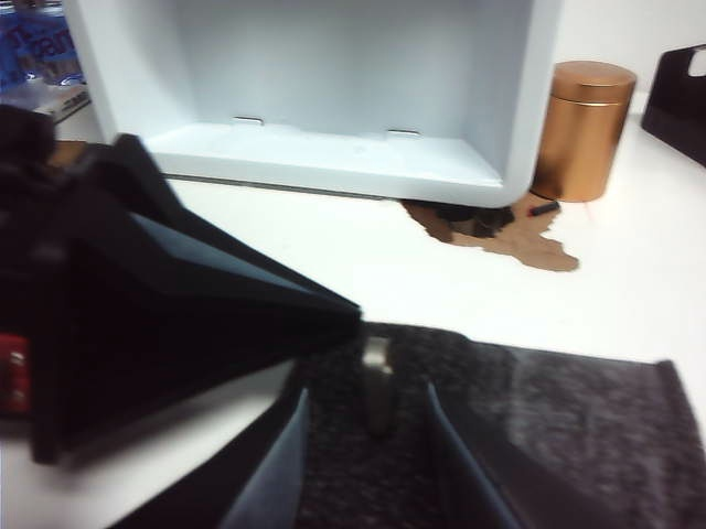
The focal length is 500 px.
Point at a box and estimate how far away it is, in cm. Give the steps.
Position in the image: (383, 98)
Endpoints: (95, 103), (545, 103)
Size in the image = 545 - 95 = 450 px
Real size ≈ 24.1 cm
Distance from the camera = focal length * real size / size in the image = 500 * 24.1 / 450 = 26.8 cm
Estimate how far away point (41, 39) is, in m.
0.427
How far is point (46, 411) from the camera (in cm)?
11.0
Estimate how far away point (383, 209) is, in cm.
27.1
